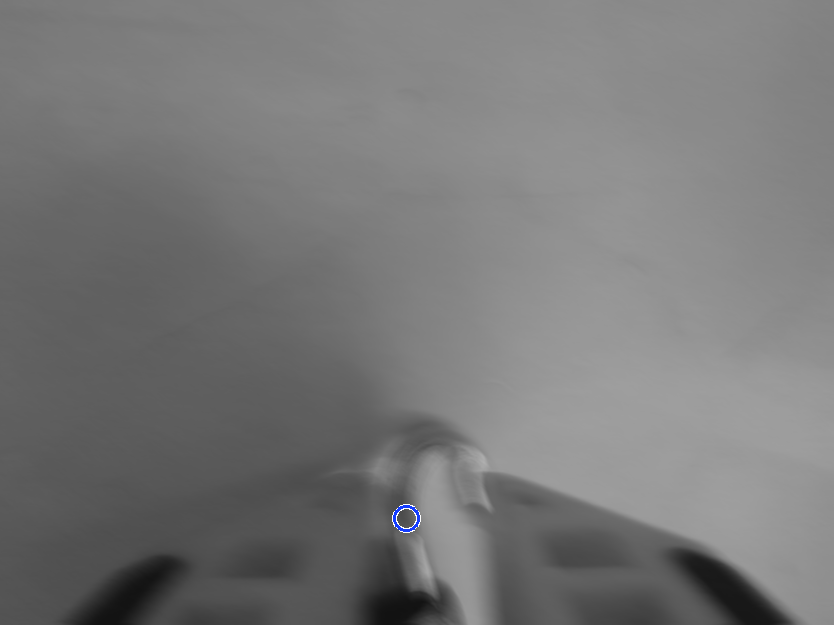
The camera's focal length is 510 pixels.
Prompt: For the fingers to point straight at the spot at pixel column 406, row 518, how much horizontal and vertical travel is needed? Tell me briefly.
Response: Just 0.4 cm to the left and 1.4 cm down.

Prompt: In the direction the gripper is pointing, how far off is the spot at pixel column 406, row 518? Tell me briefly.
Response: Roughly 0.8 cm ahead of the tips.

